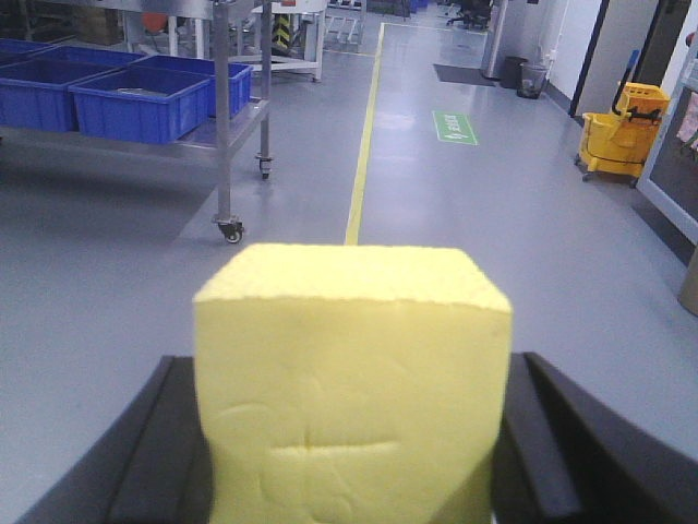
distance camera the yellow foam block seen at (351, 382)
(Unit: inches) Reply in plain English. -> Along the camera's viewing axis, the yellow foam block seen at (351, 382) is 3.3 in out.
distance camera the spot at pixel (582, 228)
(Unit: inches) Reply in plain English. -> Along the camera's viewing axis, the spot at pixel (582, 228) is 97.8 in out.
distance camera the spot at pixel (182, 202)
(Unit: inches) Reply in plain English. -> Along the camera's viewing axis, the spot at pixel (182, 202) is 92.7 in out.
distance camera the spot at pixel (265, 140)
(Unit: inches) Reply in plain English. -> Along the camera's viewing axis, the spot at pixel (265, 140) is 102.3 in out.
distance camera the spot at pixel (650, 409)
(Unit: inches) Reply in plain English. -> Along the camera's viewing axis, the spot at pixel (650, 409) is 59.2 in out.
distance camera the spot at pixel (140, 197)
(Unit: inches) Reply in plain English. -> Along the camera's viewing axis, the spot at pixel (140, 197) is 93.4 in out.
